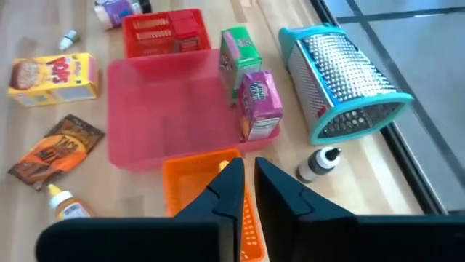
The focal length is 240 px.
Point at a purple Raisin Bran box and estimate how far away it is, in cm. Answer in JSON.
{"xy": [260, 106], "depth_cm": 30.8}
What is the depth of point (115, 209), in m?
0.36
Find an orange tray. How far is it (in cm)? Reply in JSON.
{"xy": [191, 171], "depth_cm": 37.5}
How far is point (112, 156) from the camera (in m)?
0.33
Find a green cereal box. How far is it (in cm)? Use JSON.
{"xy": [240, 55], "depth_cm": 34.1}
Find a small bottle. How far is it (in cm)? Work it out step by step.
Location: (322, 162)
Edge pixels: (311, 155), (327, 172)
Size in pixels = sqrt((327 - 311)**2 + (172 - 155)**2) = 23 px
Real size ~ 3.2 cm
Distance from the camera = focal length * real size / size in pixels = 240 * 3.2 / 23 = 33.4 cm
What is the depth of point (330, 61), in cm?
38.8
